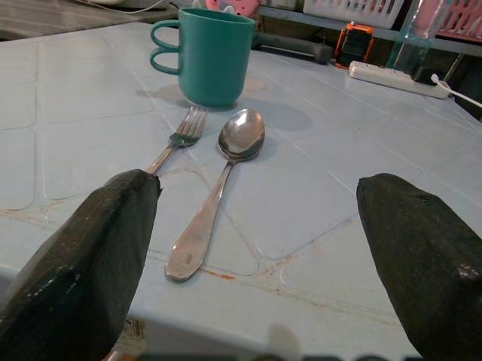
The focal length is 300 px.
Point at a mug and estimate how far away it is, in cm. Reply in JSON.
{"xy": [213, 49], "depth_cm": 29.6}
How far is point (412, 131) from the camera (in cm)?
38.9
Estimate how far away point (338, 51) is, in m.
0.656
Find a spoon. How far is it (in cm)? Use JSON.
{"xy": [242, 135], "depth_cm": 26.2}
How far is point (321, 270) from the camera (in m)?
0.170
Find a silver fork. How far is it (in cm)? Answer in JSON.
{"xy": [188, 133], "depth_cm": 27.2}
